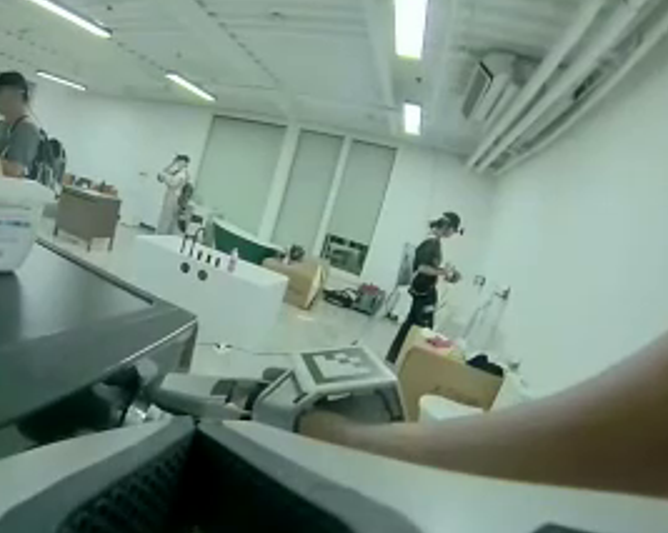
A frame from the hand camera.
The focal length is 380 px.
Between the surface at (128, 316) and the surface at (331, 319), the one closer to the camera is the surface at (128, 316).
From the camera's viewpoint, the farther of the surface at (361, 6) and the surface at (126, 186) is the surface at (126, 186).
Along the camera's viewing axis, the surface at (451, 321) is 418 centimetres out.
Along the camera's viewing axis, the surface at (404, 108) is 399 centimetres out.
From where the picture was taken, the surface at (8, 451) is about 14 centimetres away.
